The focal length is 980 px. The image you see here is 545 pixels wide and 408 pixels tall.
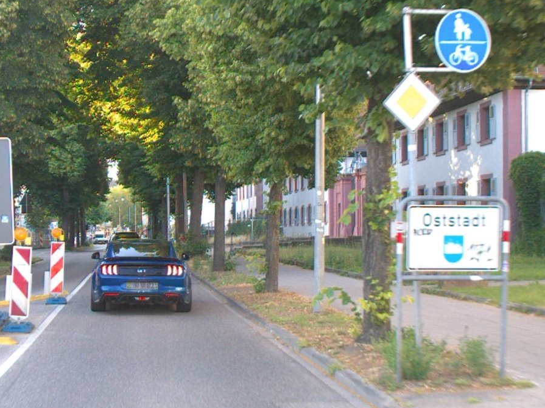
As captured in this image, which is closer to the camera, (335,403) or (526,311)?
(335,403)

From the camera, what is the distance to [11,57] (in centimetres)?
3536

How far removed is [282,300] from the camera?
1977cm

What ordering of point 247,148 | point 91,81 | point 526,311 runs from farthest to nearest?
point 91,81, point 247,148, point 526,311

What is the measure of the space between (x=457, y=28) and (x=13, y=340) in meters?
7.11

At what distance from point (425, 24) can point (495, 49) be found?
3.20 ft

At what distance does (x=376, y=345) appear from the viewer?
11.5 metres

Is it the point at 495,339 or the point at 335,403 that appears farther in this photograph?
the point at 495,339

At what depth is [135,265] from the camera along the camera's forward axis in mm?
17518

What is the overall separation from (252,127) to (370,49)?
10.5 meters

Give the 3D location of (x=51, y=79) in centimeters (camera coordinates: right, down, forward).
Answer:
(-737, -397, 3233)

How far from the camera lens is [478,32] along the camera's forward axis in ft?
33.1

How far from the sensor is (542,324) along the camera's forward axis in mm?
14191

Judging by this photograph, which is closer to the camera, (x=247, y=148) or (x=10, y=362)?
(x=10, y=362)

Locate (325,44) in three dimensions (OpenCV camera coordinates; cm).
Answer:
(60, -175, 1146)

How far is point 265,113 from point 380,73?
9267 millimetres

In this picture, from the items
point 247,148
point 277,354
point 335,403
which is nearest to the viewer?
point 335,403

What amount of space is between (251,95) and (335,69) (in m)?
8.15

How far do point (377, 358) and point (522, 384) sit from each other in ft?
6.18

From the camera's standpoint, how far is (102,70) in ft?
141

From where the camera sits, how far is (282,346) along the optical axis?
1315cm

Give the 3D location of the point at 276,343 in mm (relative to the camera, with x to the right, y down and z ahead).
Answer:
(54, 1818, 13443)

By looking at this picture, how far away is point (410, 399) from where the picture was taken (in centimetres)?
872
